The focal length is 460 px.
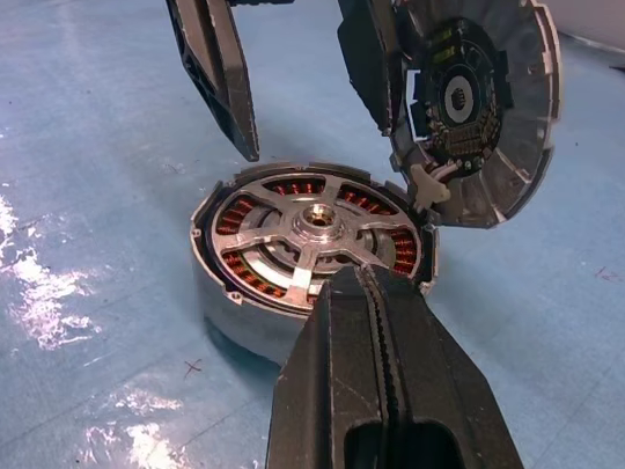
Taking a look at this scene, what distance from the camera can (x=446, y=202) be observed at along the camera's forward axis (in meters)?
0.17

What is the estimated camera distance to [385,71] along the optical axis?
17.8 centimetres

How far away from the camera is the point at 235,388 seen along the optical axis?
164mm

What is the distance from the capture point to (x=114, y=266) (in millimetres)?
204

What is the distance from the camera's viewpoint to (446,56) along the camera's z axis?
0.16 meters

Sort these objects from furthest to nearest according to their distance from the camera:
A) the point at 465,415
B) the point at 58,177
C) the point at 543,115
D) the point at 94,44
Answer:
the point at 94,44, the point at 58,177, the point at 543,115, the point at 465,415

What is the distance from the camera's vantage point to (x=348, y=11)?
18.8 centimetres

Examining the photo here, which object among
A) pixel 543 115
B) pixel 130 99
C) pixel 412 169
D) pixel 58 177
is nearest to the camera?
pixel 543 115

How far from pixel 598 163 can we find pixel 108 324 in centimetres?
31.7

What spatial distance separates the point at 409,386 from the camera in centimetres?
6.4

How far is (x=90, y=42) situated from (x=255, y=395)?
1.266 feet

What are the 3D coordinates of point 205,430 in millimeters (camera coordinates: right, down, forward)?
(-36, 65, 151)

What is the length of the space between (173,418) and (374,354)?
4.34 inches

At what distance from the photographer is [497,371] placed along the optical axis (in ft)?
0.59

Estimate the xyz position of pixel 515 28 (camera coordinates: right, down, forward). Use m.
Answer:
(0.055, -0.056, 0.124)

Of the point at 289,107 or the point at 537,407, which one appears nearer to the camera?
the point at 537,407

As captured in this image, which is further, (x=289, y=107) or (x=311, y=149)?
(x=289, y=107)

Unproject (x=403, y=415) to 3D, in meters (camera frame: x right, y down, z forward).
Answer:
(0.012, 0.024, 0.061)

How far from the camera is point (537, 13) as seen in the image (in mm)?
116

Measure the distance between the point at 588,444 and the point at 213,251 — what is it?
147mm

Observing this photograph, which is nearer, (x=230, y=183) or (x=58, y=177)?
(x=230, y=183)

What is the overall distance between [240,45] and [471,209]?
0.10 metres
